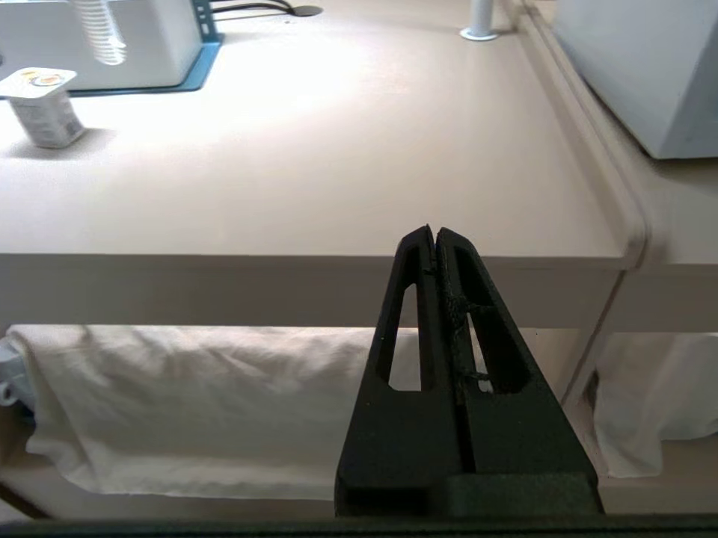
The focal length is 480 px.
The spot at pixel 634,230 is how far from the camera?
Roughly 36.2 cm.
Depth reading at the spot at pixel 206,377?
73.9 cm.
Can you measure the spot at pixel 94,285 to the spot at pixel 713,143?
Just about 57.4 cm.
